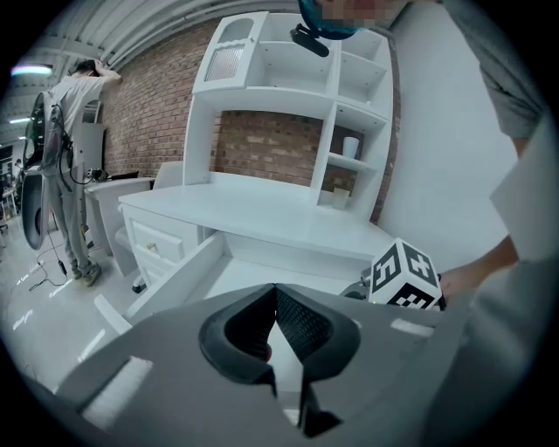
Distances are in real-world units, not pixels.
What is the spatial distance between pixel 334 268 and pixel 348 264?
0.136 ft

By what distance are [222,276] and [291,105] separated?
2.733 ft

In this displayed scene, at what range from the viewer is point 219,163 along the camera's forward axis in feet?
2.914

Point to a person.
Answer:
(75,174)

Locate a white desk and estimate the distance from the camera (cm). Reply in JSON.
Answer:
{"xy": [261, 215], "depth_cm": 37.8}

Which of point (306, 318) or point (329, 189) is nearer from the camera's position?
point (306, 318)

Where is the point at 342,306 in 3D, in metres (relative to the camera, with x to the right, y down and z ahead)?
(0.037, 0.049, 0.065)

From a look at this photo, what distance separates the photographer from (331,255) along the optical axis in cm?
33.3

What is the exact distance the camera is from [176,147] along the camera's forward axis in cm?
86.4

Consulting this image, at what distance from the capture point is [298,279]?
343 mm

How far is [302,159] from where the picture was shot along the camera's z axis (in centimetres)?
83.1

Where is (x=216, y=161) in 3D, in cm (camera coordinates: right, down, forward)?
(-46.7, -45.6, 88.3)

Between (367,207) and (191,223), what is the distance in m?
0.733

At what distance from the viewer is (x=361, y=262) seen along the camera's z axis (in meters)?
0.330

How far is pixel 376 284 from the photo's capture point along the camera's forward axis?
0.136 meters

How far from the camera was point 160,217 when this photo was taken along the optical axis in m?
0.293

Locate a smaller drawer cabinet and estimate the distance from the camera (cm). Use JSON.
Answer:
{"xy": [157, 244], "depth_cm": 32.6}

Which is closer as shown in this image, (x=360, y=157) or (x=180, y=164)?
(x=360, y=157)

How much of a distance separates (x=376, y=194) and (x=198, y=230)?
73.9cm

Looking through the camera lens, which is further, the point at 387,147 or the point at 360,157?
the point at 360,157
